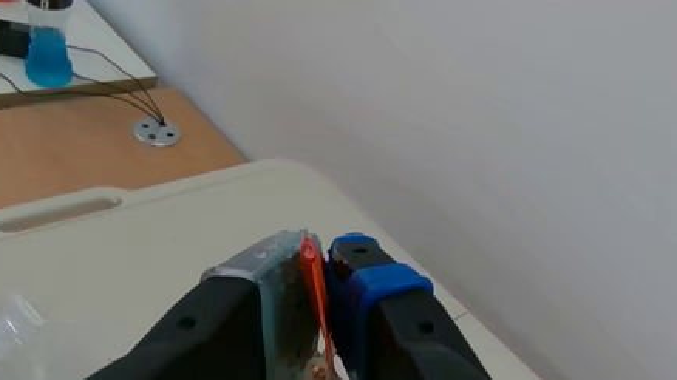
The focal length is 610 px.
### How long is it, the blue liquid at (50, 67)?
about 92 mm

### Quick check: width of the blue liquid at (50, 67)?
about 61 mm

